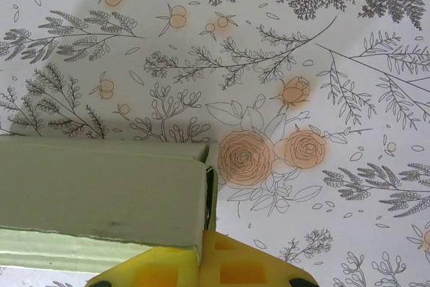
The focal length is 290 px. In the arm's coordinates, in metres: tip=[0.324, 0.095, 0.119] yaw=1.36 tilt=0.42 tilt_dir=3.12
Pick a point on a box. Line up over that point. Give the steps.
Box: at (75, 183)
Spot straight below the gripper: (210, 186)
Offset right in the picture: about -0.040 m
Offset up in the picture: about 0.022 m
Picture right, in the arm's axes = (cos(yaw), sin(yaw)) = (cos(1.36), sin(1.36)) = (0.209, 0.978)
Picture up, in the arm's axes = (-sin(yaw), cos(yaw)) = (-0.978, 0.209)
Move = offset right * picture right + offset up * picture up = -0.040 * (0.209, 0.978) + 0.022 * (-0.978, 0.209) = (-0.030, -0.035) m
New position = tip + move = (0.324, 0.095) + (-0.030, -0.035) = (0.294, 0.060) m
Distance to move = sqrt((-0.030)^2 + (-0.035)^2) = 0.046 m
Lined up to begin with (within 0.02 m)? 0.046 >= 0.02, so no
